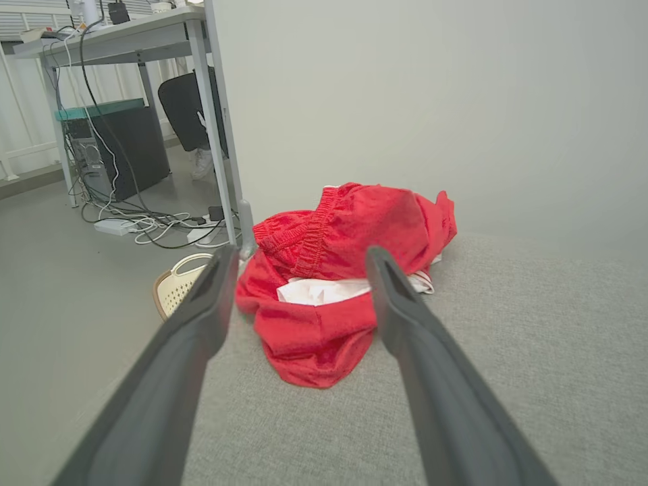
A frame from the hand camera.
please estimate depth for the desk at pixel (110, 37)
1.021 metres.
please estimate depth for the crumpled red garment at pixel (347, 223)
0.278 metres.
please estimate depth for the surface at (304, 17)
0.687 metres.
